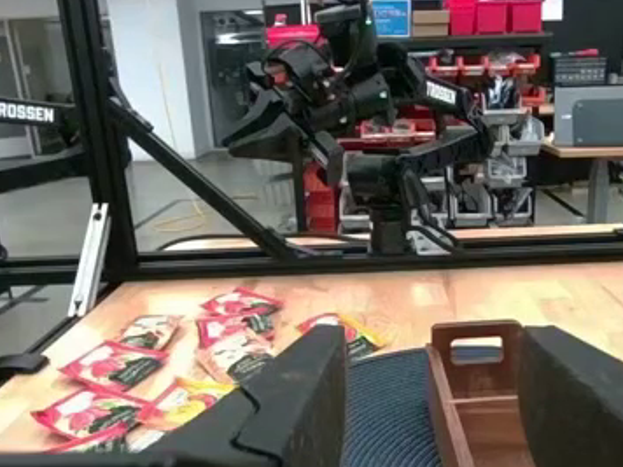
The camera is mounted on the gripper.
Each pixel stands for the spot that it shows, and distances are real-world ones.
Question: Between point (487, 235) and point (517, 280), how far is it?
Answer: About 13.9 cm.

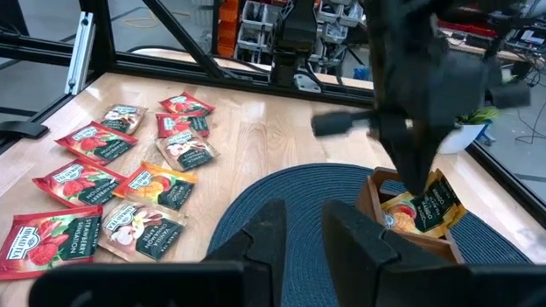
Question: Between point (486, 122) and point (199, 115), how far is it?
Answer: About 48.4 cm.

